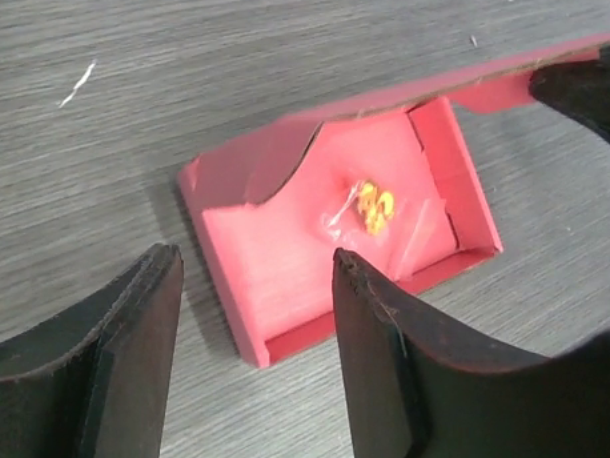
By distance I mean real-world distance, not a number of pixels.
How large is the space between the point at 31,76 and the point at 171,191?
72 millimetres

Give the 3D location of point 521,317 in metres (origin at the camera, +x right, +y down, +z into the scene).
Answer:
(0.111, 0.045, 0.279)

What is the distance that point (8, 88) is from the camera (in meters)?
0.19

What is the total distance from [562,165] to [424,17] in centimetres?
11.7

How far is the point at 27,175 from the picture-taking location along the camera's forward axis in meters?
0.19

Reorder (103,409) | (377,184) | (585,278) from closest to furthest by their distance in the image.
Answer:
(103,409), (377,184), (585,278)

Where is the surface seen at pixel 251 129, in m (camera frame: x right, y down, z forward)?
(-0.025, -0.045, 0.234)

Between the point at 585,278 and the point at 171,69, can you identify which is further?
the point at 585,278

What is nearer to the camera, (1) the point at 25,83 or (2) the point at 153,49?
(1) the point at 25,83

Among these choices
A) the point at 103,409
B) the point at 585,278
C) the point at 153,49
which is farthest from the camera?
the point at 585,278

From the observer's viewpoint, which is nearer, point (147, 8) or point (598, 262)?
point (147, 8)

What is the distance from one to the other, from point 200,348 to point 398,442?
14.1 cm

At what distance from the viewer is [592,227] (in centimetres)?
31.0

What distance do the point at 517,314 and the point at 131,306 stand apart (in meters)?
0.23

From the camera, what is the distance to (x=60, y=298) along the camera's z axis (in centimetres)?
19.2

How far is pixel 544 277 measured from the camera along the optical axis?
0.950 feet

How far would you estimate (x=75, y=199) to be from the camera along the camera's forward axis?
0.20 metres

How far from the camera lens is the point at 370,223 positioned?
0.792ft

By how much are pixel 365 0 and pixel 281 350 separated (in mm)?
183

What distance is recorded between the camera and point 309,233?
233 millimetres

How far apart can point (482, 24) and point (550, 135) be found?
0.247ft

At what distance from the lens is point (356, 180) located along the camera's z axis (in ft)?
0.80

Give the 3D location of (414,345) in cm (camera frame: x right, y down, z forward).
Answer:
(1.6, 1.7, 8.0)
